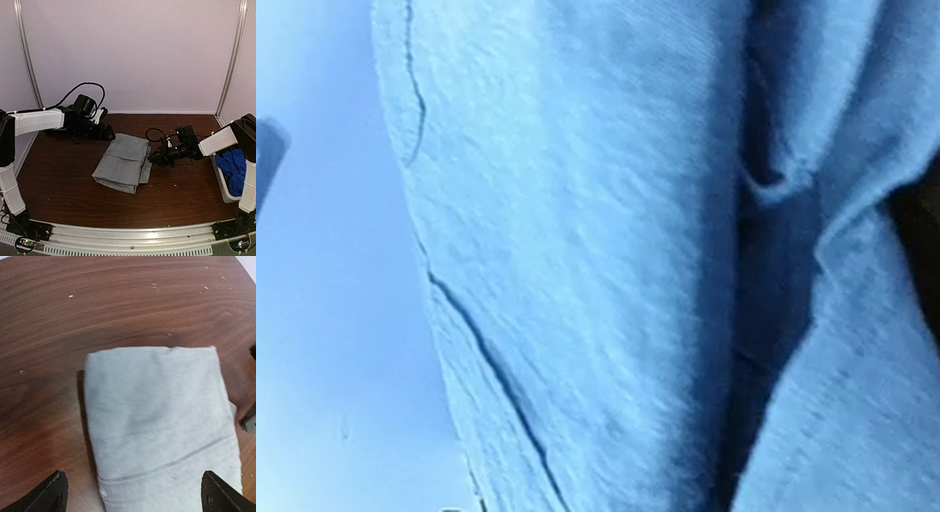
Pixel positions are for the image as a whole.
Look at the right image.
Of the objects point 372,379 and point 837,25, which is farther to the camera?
point 372,379

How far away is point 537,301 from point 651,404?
2.9 centimetres

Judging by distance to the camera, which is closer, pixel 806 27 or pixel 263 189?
pixel 806 27

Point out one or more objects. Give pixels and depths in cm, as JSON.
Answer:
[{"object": "grey cloth", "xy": [618, 205], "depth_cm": 8.4}]

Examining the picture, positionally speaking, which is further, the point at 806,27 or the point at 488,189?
the point at 488,189

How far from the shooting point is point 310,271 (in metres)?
0.691

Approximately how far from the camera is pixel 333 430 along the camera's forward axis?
72.2 centimetres

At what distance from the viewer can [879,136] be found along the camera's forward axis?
81 millimetres

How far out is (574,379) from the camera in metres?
0.104

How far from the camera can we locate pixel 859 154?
0.270 ft

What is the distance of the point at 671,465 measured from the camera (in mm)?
92

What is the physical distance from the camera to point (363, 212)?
27.72 inches

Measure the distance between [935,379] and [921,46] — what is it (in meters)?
0.044

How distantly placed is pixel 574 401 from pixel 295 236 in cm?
65.9

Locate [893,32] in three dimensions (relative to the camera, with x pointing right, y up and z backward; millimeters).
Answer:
(36, 28, -74)

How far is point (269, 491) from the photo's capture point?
0.697 m

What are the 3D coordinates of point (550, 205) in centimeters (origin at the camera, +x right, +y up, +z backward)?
(-0.7, 0.7, -9.6)

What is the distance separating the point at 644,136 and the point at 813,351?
0.039m
